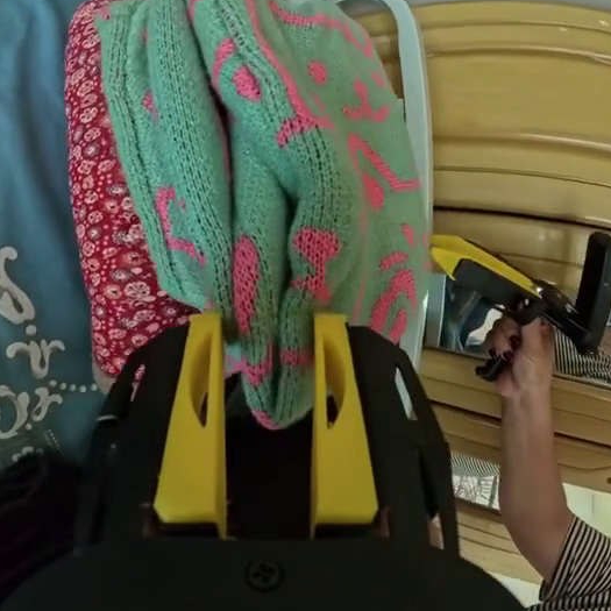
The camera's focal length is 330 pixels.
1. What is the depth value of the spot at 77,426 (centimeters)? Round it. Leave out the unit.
25
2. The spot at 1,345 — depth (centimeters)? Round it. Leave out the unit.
19
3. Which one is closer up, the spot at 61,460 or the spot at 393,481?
spot at 393,481
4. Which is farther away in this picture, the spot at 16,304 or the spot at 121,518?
spot at 16,304
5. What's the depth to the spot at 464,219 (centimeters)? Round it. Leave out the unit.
44
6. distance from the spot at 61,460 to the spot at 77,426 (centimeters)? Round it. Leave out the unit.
4
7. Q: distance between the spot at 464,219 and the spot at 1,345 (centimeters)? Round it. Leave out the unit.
55
